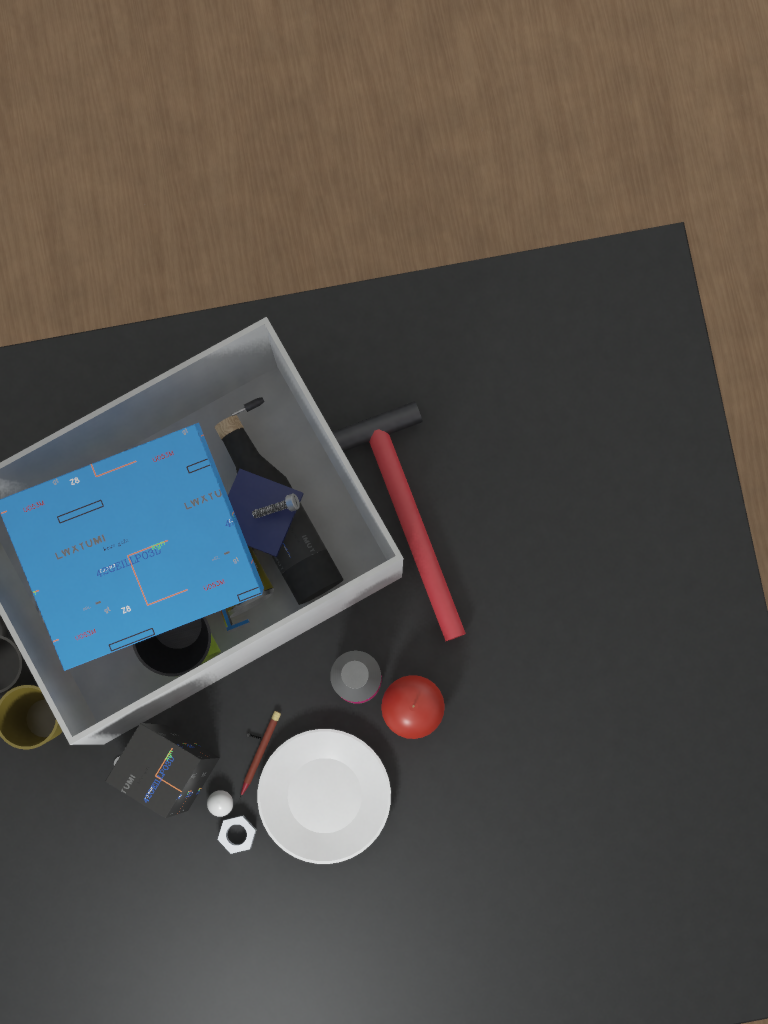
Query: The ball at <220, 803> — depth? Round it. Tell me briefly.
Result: Approximately 2.0 m.
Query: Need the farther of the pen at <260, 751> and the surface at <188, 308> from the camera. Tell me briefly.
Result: Looks like the surface at <188, 308>.
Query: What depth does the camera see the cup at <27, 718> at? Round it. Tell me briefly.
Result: About 2.1 m.
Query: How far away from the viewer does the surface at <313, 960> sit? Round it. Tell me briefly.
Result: About 2.0 m from the camera.
